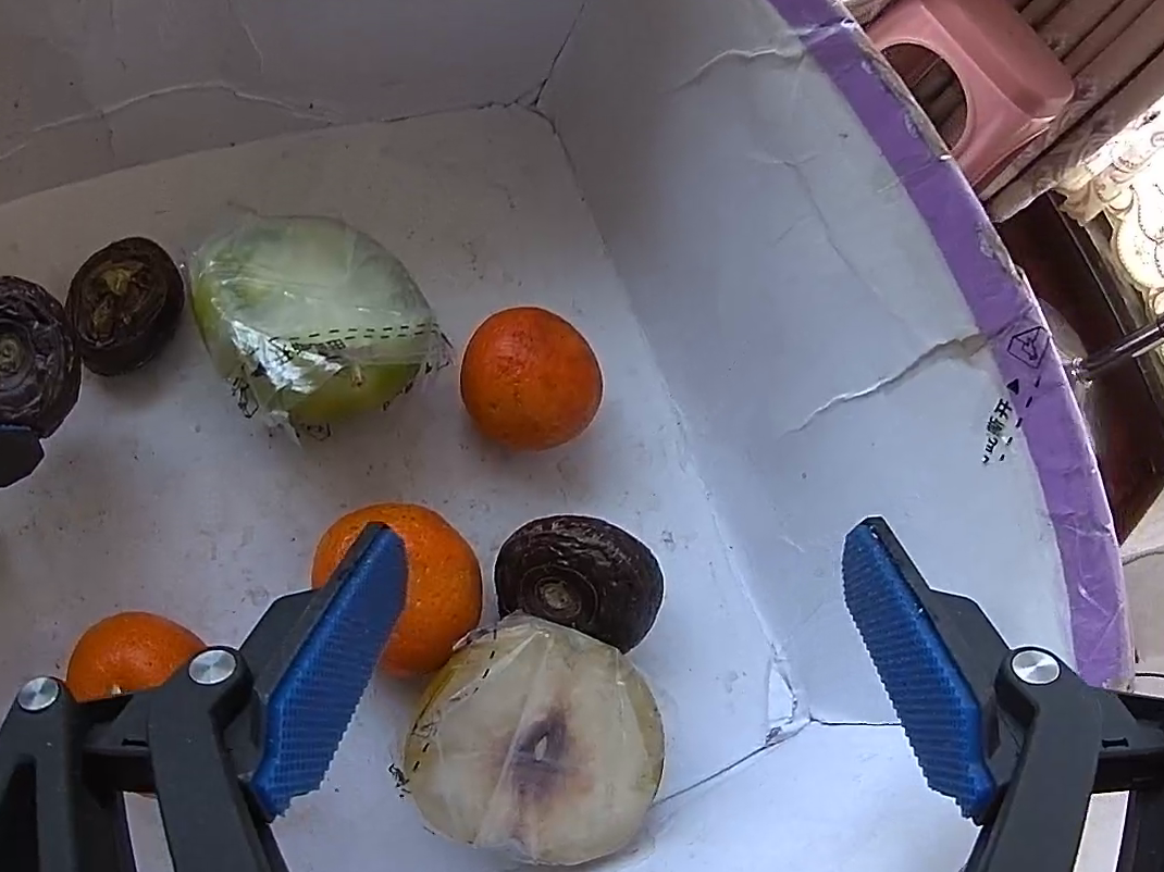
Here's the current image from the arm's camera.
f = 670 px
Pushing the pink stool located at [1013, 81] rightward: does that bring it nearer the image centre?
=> No
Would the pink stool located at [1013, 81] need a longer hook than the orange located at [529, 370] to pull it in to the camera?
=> Yes
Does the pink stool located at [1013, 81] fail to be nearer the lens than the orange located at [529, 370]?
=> Yes
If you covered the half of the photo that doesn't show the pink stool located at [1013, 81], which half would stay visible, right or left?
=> Right
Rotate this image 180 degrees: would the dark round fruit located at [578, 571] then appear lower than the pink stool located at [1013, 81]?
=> No
